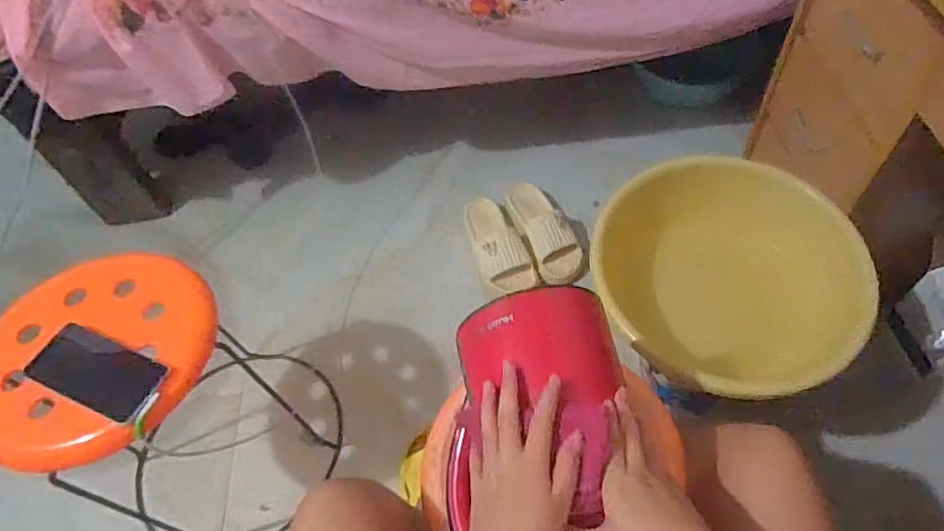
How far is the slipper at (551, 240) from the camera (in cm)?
125.7
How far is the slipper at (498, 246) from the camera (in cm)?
124.2
